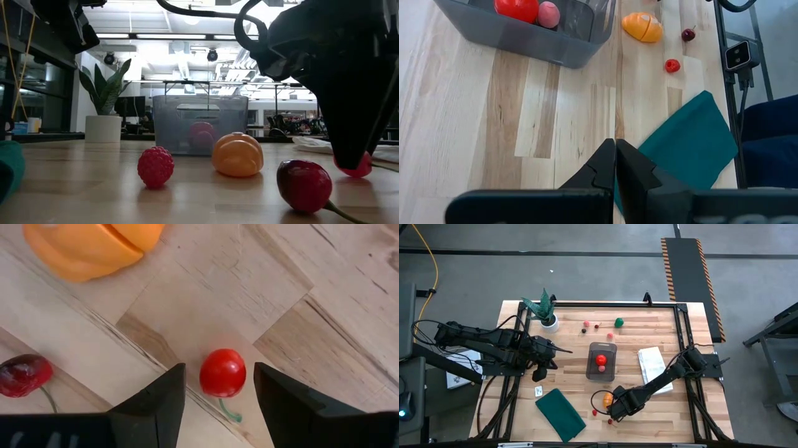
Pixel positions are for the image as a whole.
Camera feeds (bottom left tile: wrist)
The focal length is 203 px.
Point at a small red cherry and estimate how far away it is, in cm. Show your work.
Pixel: (222, 373)
Opposite edges: (199, 382), (243, 386)
Size in the image = √((243 − 199)² + (386 − 382)²) = 44 px
Physical size ≈ 2.2 cm
Depth = focal length × physical size ÷ size in the image = 203 × 2.2 ÷ 44 = 10.2 cm
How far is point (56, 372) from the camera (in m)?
0.118
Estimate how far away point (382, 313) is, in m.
0.106
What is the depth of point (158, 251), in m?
0.098
